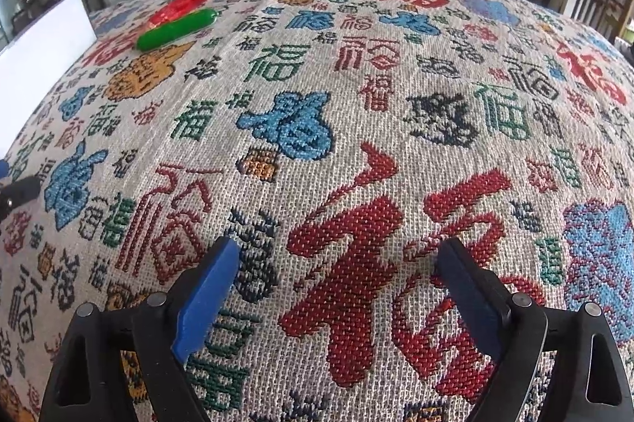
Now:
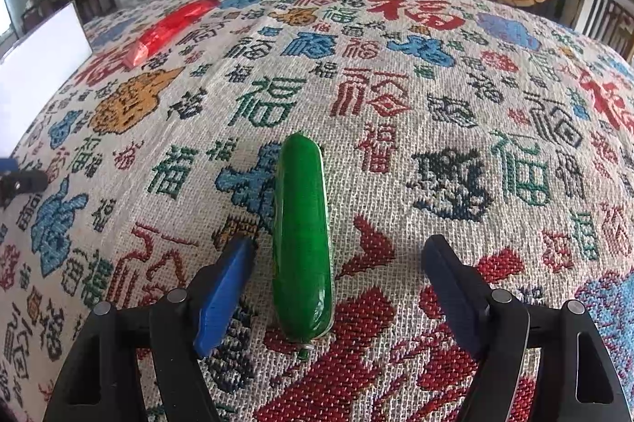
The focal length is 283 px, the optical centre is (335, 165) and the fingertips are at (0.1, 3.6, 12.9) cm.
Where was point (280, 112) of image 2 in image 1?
[290, 69]
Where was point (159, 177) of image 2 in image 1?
[182, 125]
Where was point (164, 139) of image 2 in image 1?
[184, 96]
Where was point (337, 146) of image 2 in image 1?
[342, 92]
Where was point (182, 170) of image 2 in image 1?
[204, 117]
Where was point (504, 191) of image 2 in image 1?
[488, 127]
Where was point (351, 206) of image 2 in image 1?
[357, 135]
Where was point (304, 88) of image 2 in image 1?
[309, 52]
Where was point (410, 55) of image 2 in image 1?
[400, 26]
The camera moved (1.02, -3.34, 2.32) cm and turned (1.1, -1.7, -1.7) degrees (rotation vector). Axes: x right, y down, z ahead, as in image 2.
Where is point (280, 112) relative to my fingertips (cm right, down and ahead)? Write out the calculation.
Same point in image 1: (290, 69)
Lens distortion: too large to triangulate
Estimated depth ≈ 17.8 cm
Right of the camera ≈ -3.5 cm
Down from the camera ≈ -3.5 cm
Offset = (right, down, depth) − fingertips = (-3.5, -3.5, 17.8) − (0.1, 3.6, 12.9) = (-3.6, -7.1, 4.9) cm
If I closed now, would that point be between the fingertips? no
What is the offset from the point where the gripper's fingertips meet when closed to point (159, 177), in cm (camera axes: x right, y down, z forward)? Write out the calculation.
Same point in image 1: (182, 125)
Lens distortion: too large to triangulate
Estimated depth ≈ 14.7 cm
Right of the camera ≈ -10.6 cm
Down from the camera ≈ 0.7 cm
Offset = (right, down, depth) − fingertips = (-10.6, 0.7, 14.7) − (0.1, 3.6, 12.9) = (-10.7, -2.9, 1.8) cm
If I closed now, would that point be between the fingertips? no
